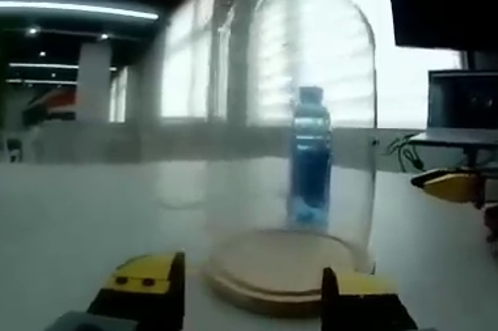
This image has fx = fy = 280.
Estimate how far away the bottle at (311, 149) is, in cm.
24.6
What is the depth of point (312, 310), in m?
0.18
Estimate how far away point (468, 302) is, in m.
0.15
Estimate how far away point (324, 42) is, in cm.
22.2
